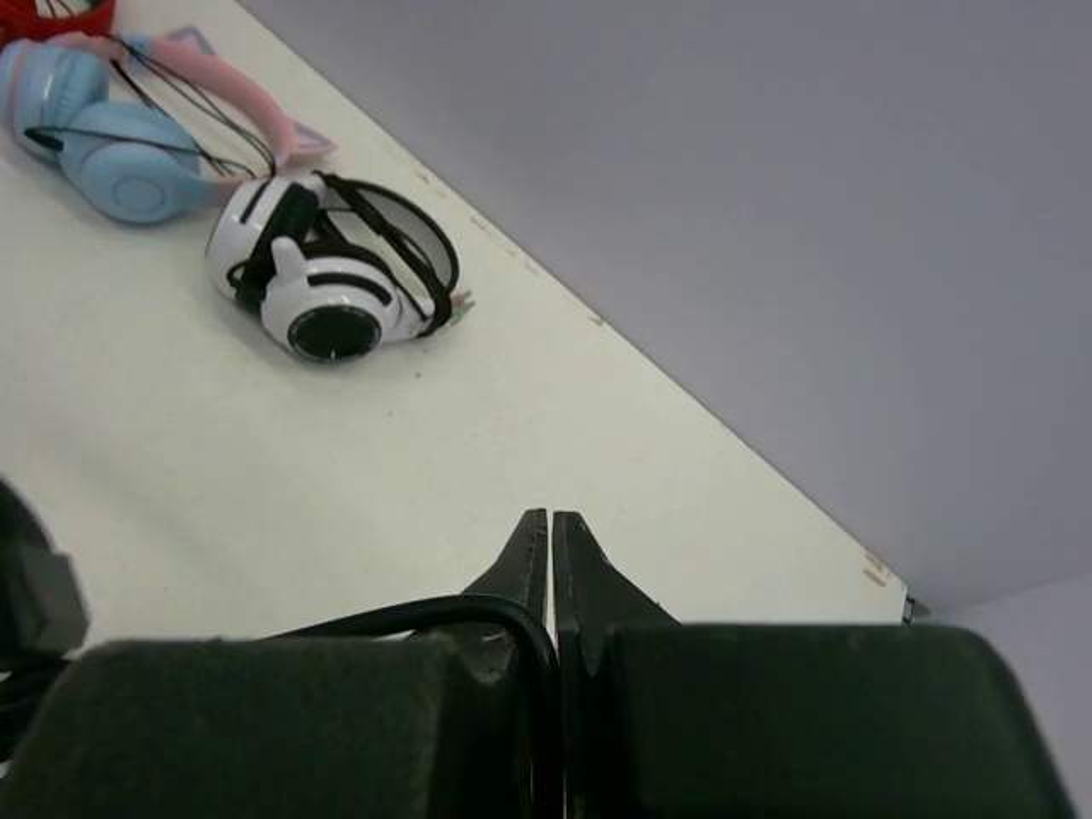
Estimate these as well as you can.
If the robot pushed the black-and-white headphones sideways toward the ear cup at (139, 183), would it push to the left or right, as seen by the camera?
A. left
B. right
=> A.
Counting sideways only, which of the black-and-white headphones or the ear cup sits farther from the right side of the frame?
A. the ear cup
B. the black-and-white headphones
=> A.
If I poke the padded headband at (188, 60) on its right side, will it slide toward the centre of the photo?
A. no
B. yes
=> A.
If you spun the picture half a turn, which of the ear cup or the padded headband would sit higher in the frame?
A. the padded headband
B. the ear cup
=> B.
